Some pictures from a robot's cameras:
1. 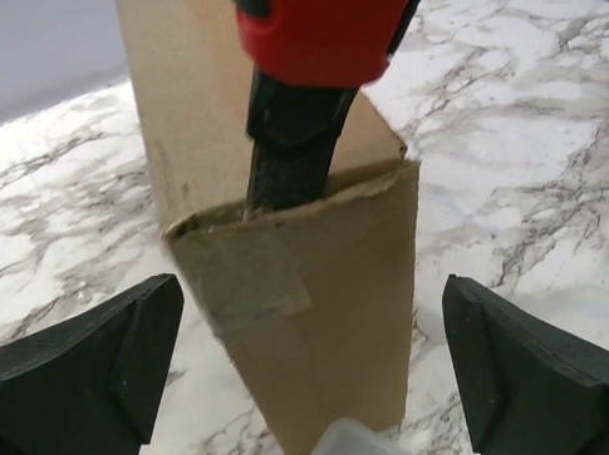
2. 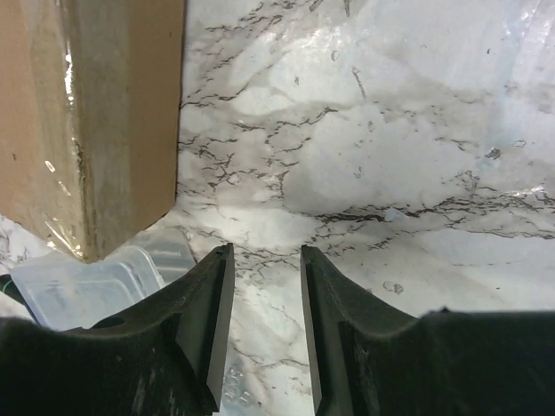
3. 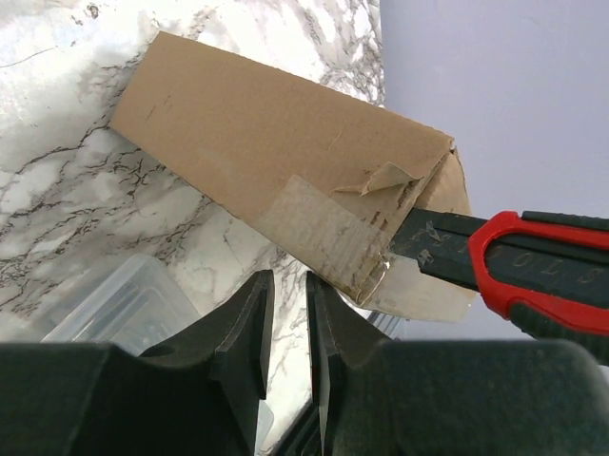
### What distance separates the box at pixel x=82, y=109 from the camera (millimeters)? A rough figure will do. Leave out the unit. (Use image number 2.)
123

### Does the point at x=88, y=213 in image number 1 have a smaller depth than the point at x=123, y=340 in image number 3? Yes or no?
no

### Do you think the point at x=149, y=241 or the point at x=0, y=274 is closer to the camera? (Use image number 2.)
point at x=149, y=241

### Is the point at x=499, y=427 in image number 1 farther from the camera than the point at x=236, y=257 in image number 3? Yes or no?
no

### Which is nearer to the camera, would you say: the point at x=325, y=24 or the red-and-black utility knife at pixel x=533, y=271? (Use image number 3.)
red-and-black utility knife at pixel x=533, y=271

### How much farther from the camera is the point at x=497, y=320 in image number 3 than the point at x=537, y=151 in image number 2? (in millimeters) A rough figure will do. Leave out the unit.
558

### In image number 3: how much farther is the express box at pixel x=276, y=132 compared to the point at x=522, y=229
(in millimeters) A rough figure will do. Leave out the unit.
63

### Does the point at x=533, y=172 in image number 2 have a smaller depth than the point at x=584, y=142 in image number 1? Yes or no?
yes

